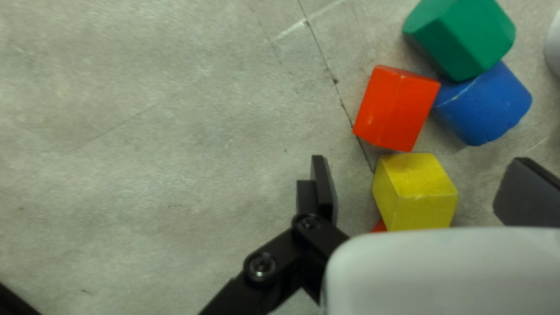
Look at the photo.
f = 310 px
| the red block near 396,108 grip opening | 1.4 in. |
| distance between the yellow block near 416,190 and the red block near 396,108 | 2.2 in. |
